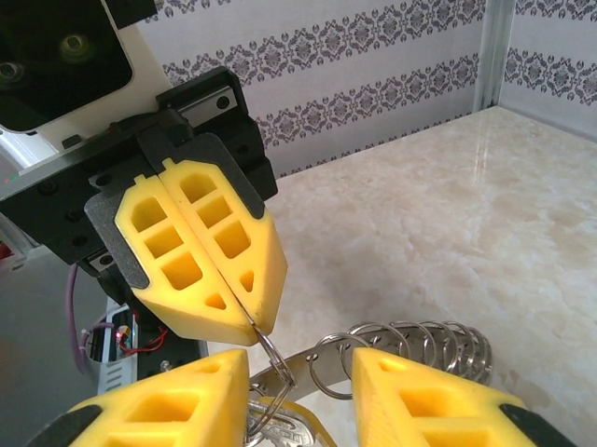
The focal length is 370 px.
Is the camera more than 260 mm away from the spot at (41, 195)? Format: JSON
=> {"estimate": false}
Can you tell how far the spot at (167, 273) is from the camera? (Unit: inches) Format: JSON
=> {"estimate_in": 4.6}
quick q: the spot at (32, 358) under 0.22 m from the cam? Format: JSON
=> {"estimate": false}
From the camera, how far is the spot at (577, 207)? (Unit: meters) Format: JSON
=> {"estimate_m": 0.511}
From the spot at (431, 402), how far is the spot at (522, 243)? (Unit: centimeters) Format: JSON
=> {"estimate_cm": 48.4}
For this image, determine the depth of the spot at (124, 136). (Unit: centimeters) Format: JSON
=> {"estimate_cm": 13.7}
